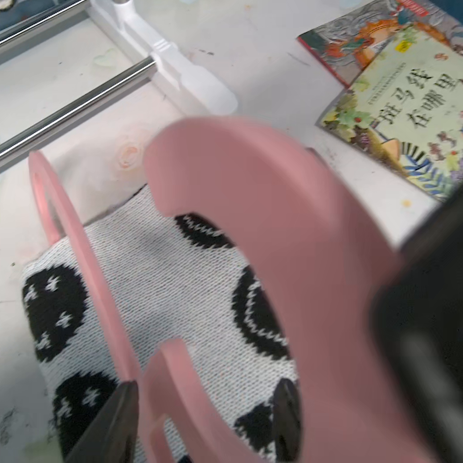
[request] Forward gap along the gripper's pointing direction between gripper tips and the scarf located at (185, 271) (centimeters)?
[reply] 10.2 centimeters more.
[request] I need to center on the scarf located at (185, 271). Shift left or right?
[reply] That's left.
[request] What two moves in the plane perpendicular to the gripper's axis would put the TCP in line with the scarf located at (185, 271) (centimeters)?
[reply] Move 1.4 centimeters to the left and 3.6 centimeters down.
